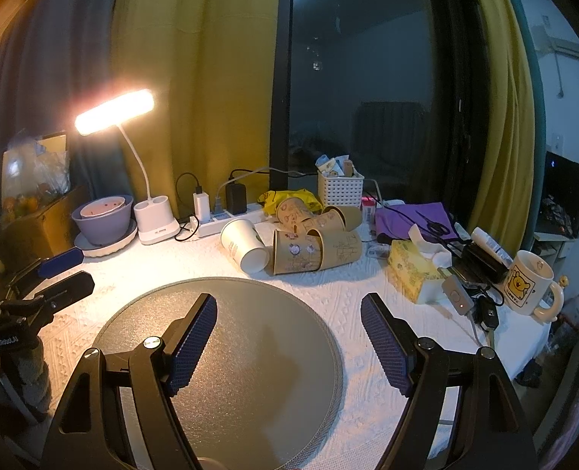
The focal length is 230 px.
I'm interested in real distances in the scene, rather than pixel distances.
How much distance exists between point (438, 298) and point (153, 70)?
2.169 feet

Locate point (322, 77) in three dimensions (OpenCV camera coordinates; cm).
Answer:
(9.9, -46.9, 57.4)

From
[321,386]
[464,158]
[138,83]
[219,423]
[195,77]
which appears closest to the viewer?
[219,423]

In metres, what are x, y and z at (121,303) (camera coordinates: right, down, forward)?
(-0.257, 0.104, 0.276)

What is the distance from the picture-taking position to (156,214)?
463 millimetres

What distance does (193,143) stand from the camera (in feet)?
1.536

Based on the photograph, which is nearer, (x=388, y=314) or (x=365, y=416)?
(x=388, y=314)

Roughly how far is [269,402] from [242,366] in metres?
0.051

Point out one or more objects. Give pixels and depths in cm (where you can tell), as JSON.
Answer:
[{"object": "printed mug", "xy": [528, 284]}, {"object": "lit desk lamp", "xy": [116, 112], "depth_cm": 26.3}, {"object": "white cup", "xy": [244, 245], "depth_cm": 35.3}, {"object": "white basket", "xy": [340, 188], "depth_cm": 50.9}, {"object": "tissue box", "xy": [416, 273], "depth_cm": 30.0}]

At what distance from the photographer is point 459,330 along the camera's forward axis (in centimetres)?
23.6

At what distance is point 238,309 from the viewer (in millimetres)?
292

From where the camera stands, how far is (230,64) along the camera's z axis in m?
0.375

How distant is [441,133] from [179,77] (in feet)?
3.408

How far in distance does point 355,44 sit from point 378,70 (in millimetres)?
134

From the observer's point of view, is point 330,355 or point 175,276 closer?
point 330,355

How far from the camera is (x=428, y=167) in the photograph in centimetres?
95.1

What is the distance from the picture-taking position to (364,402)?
0.571ft

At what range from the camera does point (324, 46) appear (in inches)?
20.83
